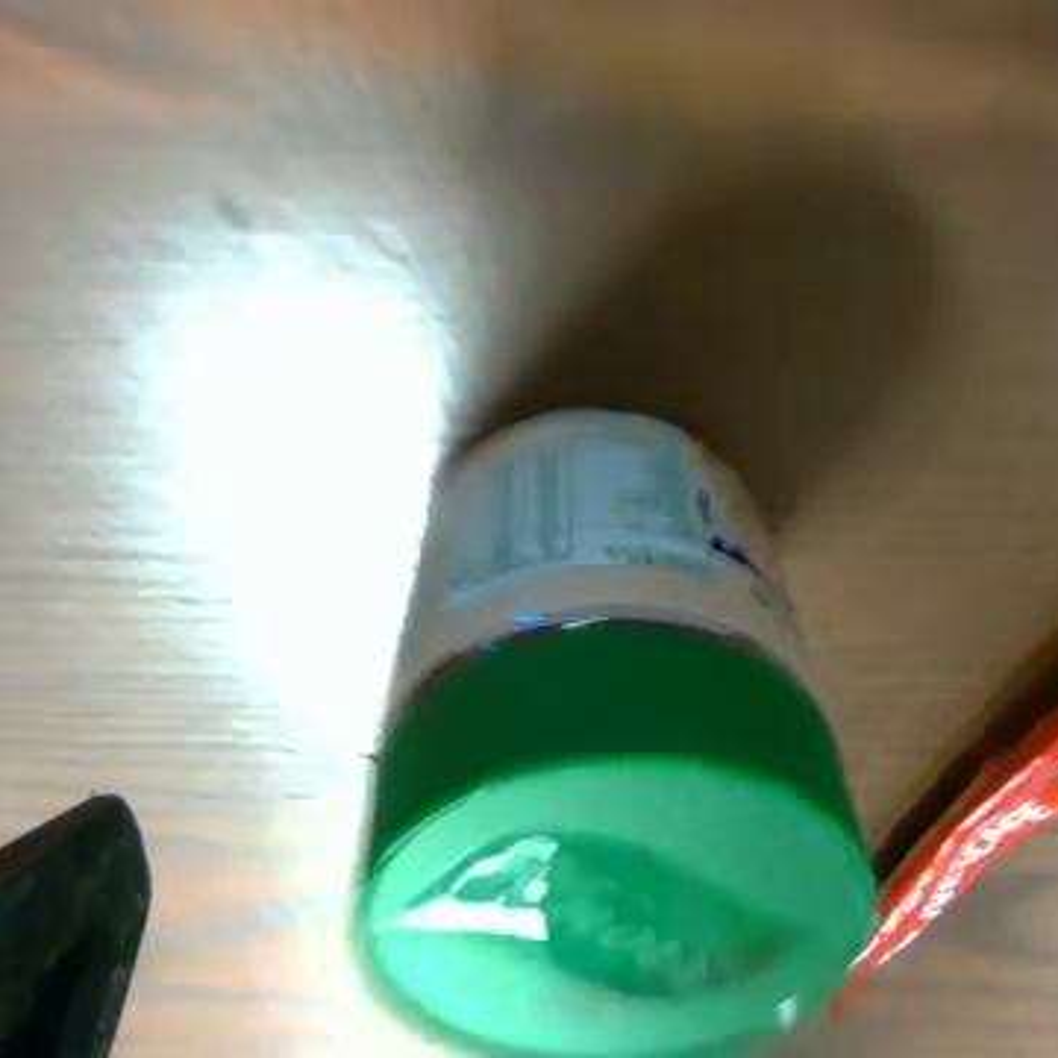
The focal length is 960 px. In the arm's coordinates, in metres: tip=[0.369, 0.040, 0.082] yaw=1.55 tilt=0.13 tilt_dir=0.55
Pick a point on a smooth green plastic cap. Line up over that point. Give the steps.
Smooth green plastic cap: pixel (609, 853)
Where the gripper would land: (593, 826)
Error right in the image ≈ 0.002 m
Error up in the image ≈ -0.004 m
Image right, in the arm's axes = (cos(yaw), sin(yaw)) = (cos(1.55), sin(1.55)) = (0.021, 1.000)
Image up, in the arm's axes = (-sin(yaw), cos(yaw)) = (-1.000, 0.021)
Move = error right · image right + error up · image up = 0.002 · (0.021, 1.000) + (-0.004) · (-1.000, 0.021) = (0.004, 0.002) m
Target = tip + move = (0.369, 0.040) + (0.004, 0.002) = (0.373, 0.042) m
Distance to move = √(0.004² + 0.002²) = 0.004 m
Lined up before the move (within 0.02 m)? 0.004 < 0.02, so yes
